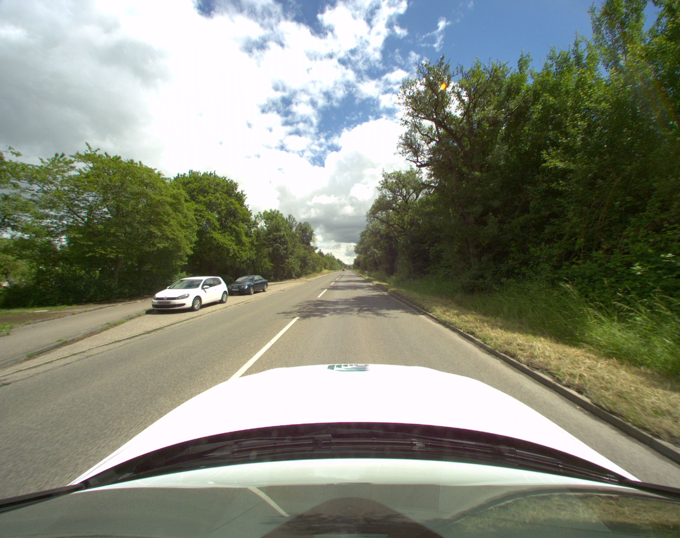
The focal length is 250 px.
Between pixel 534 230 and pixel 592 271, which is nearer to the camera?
pixel 592 271

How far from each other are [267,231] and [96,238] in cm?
2674

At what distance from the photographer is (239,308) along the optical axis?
11433 millimetres

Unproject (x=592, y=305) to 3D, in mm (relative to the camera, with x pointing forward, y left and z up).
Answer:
(6148, -5990, -896)

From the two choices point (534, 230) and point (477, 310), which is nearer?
point (477, 310)

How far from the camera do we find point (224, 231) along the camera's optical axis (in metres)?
32.2

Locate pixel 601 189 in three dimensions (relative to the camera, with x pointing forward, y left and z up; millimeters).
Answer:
(6862, -6913, 2073)

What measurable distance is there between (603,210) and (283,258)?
39.7m

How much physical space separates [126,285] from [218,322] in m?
19.6

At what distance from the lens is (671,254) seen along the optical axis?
532 cm

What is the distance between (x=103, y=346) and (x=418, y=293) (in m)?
12.4

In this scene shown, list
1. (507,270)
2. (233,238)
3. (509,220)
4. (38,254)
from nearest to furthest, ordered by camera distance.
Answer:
(509,220)
(507,270)
(38,254)
(233,238)

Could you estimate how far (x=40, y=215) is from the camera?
1543 cm

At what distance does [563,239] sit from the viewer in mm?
7836

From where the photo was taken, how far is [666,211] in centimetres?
558

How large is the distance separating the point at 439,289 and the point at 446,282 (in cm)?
132

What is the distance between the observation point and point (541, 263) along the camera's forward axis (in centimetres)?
811

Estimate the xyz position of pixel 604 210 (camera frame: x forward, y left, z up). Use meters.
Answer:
(6.85, -7.01, 1.52)

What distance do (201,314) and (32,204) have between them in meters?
14.6

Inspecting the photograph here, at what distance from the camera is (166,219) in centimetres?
2076

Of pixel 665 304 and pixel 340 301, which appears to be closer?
pixel 665 304

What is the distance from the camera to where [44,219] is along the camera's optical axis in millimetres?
15704

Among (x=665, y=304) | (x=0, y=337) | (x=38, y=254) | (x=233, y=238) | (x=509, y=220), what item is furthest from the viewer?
(x=233, y=238)
